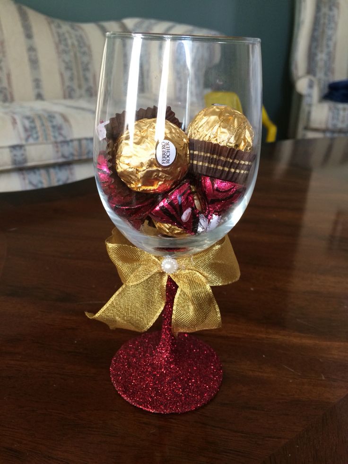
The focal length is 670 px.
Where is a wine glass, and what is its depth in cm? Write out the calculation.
Location: (176, 182)
Edges: (164, 409), (184, 38)
Size in pixels = √((184 - 164)² + (409 - 38)²) = 372 px
Real size ≈ 17.8 cm
Depth = focal length × real size / size in pixels = 670 × 17.8 / 372 = 32.1 cm
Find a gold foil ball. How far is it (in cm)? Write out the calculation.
Location: (152, 156)
Edges: (117, 170), (187, 142)
Size in pixels = √((187 - 117)² + (170 - 142)²) = 75 px
Real size ≈ 3.5 cm
Depth = focal length × real size / size in pixels = 670 × 3.5 / 75 = 31.3 cm
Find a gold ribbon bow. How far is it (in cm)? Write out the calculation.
Location: (154, 282)
Edges: (86, 313), (238, 279)
Size in pixels = √((238 - 86)² + (313 - 279)²) = 156 px
Real size ≈ 8.9 cm
Depth = focal length × real size / size in pixels = 670 × 8.9 / 156 = 38.2 cm
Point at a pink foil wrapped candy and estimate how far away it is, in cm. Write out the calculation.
Location: (178, 209)
Edges: (165, 196), (196, 227)
Size in pixels = √((196 - 165)² + (227 - 196)²) = 44 px
Real size ≈ 2.1 cm
Depth = focal length × real size / size in pixels = 670 × 2.1 / 44 = 32.0 cm
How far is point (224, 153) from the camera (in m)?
0.318
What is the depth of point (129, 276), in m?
0.388
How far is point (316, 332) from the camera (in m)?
0.418
